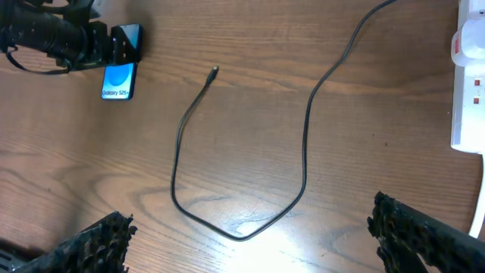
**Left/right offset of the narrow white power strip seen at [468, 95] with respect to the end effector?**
27.2 centimeters right.

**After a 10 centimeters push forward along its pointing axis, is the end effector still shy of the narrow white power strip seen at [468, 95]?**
Yes.

